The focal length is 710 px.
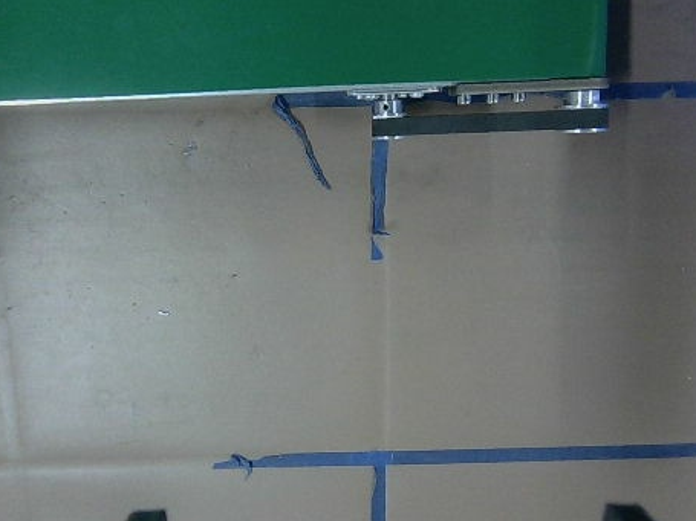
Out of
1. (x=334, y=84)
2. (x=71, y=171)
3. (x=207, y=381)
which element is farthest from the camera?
(x=207, y=381)

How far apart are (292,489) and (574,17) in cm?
34.2

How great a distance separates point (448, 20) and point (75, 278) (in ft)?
0.912

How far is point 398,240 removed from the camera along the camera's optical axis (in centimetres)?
45.6

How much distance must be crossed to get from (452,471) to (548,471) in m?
0.066

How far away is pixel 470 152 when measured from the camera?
447 mm

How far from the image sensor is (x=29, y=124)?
1.424 feet

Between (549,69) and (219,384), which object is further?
(219,384)

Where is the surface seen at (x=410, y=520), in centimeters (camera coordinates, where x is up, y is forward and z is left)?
(-18.1, 49.4, -4.3)

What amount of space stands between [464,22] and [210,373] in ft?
0.881

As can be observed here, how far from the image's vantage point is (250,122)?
43.9 centimetres

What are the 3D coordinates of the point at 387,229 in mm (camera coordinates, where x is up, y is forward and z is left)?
(19, 454, -25)

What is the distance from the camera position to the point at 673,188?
45.6 cm

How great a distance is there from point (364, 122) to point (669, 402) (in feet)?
0.909

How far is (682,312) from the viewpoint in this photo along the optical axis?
47.2 centimetres

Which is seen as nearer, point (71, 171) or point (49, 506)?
point (71, 171)

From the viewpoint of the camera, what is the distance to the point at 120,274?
1.490ft

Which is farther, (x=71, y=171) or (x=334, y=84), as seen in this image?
(x=71, y=171)

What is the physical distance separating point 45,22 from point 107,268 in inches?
6.24

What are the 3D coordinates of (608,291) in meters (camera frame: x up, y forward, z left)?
(-0.020, 0.467, -0.169)

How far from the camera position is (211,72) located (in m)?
0.363

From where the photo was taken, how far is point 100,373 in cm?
46.7

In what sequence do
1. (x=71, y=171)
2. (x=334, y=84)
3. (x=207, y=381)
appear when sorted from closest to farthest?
(x=334, y=84) < (x=71, y=171) < (x=207, y=381)
